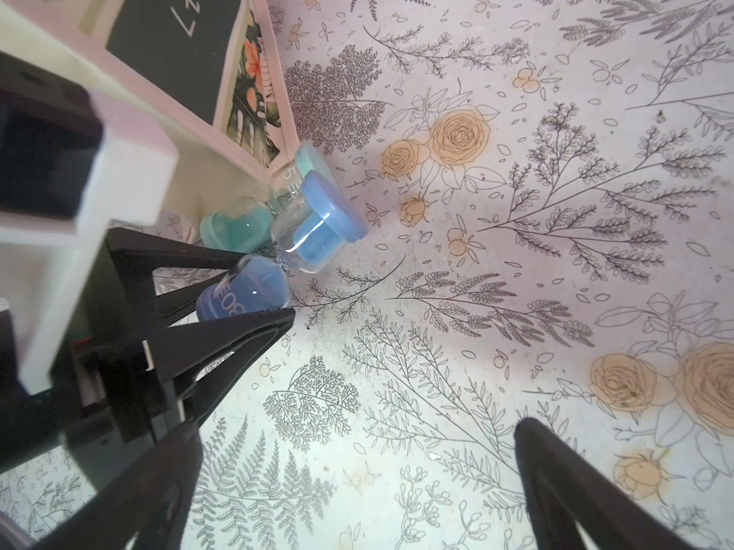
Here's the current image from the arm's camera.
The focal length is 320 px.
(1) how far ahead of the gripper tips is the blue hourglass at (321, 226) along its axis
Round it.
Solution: 0.12 meters
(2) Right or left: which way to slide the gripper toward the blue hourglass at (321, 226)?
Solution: Left
